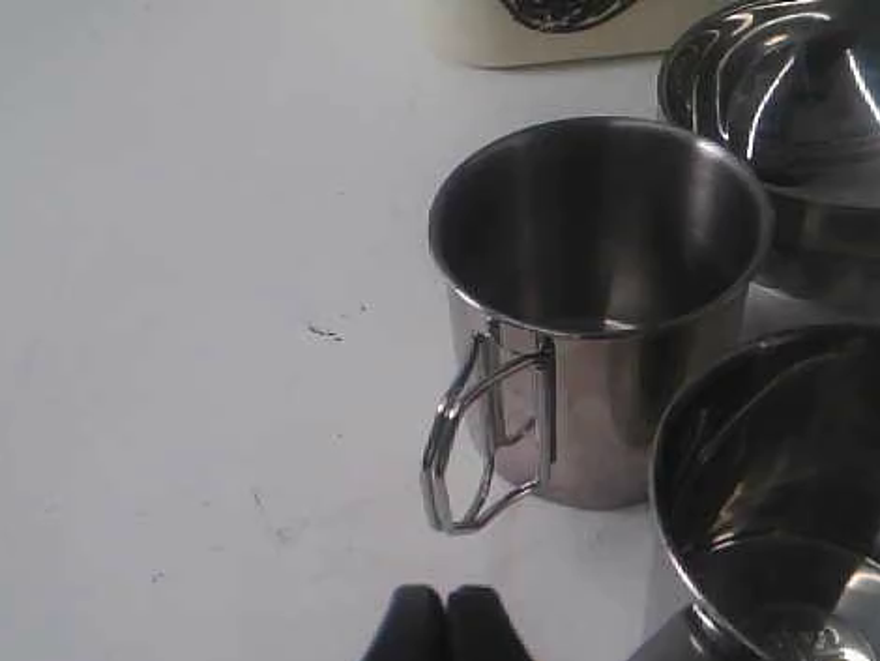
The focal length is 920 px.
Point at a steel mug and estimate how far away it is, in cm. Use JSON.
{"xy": [598, 244], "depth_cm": 28.1}
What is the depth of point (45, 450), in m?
0.28
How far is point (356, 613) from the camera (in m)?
0.23
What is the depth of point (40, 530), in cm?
26.3
